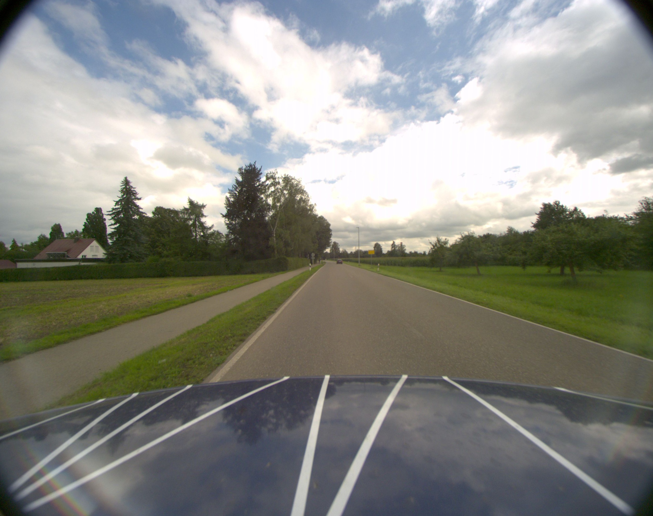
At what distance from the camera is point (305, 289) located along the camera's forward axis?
1241 centimetres

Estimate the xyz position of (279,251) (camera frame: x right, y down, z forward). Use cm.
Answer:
(-1064, -198, 5021)

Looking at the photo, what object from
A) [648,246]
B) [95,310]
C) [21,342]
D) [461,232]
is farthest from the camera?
[648,246]

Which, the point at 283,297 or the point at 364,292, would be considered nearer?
the point at 283,297

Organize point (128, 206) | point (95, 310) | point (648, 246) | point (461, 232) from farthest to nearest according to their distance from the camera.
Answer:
point (128, 206) > point (648, 246) > point (461, 232) > point (95, 310)

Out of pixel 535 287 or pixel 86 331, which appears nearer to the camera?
pixel 86 331

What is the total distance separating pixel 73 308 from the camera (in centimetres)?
1286

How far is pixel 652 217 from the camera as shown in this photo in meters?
33.1

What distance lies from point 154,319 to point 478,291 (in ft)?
48.7

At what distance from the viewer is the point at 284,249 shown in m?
42.7

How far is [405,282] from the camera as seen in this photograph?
15.0 meters

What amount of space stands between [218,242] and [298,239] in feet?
87.9

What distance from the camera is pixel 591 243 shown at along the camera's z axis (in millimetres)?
14338

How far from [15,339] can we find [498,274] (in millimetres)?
38735

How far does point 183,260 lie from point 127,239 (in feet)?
70.1

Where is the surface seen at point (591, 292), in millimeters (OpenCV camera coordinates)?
(15842, 1924, 13764)

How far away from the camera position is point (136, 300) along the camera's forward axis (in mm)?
14673

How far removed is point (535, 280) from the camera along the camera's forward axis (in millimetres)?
21199

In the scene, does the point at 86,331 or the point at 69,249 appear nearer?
the point at 86,331

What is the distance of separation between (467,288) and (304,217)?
154 feet

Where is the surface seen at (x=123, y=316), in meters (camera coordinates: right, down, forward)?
(-9.11, 2.46, 10.20)

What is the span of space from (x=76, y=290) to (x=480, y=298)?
35.2 m

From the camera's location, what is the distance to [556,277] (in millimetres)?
24540
